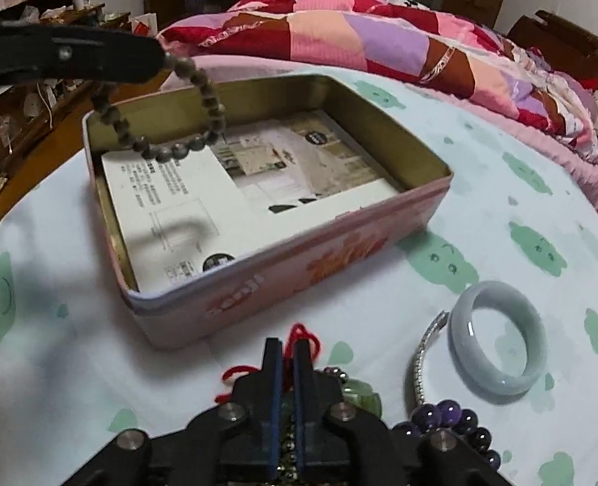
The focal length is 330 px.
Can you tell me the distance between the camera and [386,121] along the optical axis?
0.728 feet

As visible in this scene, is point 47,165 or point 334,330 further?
point 47,165

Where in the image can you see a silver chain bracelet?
(419,365)

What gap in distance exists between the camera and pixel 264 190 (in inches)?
8.15

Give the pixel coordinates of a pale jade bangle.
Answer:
(498,345)

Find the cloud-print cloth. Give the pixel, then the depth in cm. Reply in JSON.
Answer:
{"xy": [559, 202], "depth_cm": 26.9}

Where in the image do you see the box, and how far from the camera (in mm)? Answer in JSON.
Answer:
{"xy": [294, 271], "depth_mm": 144}

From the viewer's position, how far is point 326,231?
0.14m

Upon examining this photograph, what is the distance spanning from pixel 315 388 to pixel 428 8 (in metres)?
2.40

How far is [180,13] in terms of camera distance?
2.90 m

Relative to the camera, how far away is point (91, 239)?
15.7cm

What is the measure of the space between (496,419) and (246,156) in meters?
0.23

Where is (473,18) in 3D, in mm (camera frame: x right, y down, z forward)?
(1765, -2279, 2319)

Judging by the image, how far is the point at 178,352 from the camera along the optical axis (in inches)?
5.25

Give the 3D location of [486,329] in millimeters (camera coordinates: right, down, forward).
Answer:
(115, 50, 168)

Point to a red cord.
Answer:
(293, 333)

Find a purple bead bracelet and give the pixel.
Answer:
(453,421)

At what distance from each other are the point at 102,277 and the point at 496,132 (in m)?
0.43

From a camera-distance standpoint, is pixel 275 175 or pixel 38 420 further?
pixel 275 175

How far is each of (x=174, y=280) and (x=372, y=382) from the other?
0.11 metres

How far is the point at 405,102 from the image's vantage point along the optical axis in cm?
33.7

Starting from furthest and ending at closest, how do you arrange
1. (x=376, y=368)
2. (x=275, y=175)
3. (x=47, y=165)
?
(x=47, y=165), (x=275, y=175), (x=376, y=368)

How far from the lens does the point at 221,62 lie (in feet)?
2.42
